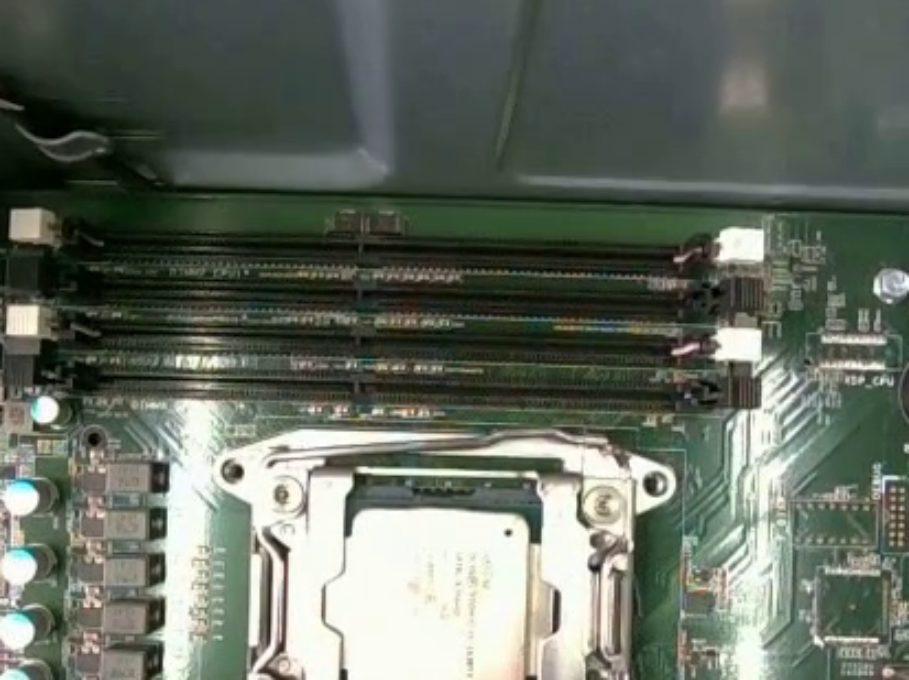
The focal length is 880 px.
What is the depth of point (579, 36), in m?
0.128
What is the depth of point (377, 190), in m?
0.196
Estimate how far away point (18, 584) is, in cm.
18.8
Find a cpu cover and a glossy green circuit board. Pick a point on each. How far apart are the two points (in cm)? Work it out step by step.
Cpu cover: at (443, 469), depth ~ 19.1 cm
Glossy green circuit board: at (817, 483), depth ~ 19.5 cm
Offset in the image plane ~ 8.4 cm
Depth offset = 19.5 - 19.1 = 0.4 cm
Straight-line distance = sqrt(offset in the image plane**2 + depth offset**2) = sqrt(8.4**2 + 0.4**2) = 8.4 cm
